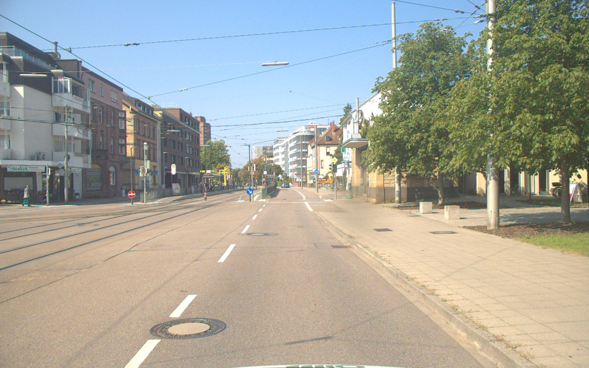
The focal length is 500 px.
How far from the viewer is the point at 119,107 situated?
6904cm

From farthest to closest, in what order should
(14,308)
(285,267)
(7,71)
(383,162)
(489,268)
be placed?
1. (7,71)
2. (383,162)
3. (285,267)
4. (489,268)
5. (14,308)

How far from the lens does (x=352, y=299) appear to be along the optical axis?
675 cm

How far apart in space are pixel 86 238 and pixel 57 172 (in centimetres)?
3338

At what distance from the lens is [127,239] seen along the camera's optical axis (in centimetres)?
1517

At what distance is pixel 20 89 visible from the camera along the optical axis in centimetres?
4375

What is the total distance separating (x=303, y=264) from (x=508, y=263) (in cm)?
379

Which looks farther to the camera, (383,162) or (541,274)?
(383,162)

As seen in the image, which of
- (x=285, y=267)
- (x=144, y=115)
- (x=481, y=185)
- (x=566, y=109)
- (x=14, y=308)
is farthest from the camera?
(x=144, y=115)

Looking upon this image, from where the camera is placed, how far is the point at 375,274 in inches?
344

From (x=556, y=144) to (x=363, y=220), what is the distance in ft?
29.1

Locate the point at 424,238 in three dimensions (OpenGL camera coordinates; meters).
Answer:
(3.30, -1.44, -13.07)

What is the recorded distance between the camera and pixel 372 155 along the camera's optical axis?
26.8 metres

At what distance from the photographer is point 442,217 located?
799 inches

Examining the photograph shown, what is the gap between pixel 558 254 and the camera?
936cm

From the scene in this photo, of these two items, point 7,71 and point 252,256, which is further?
point 7,71

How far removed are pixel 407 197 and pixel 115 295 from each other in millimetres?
27649

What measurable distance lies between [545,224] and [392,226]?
4745 mm

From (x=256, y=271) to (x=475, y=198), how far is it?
25.1m

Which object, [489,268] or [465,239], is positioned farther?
[465,239]

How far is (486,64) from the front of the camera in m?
15.1

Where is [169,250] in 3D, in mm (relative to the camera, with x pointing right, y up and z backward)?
(-3188, -1621, -12153)

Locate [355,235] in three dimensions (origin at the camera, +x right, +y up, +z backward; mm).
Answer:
(1622, -1493, -14294)
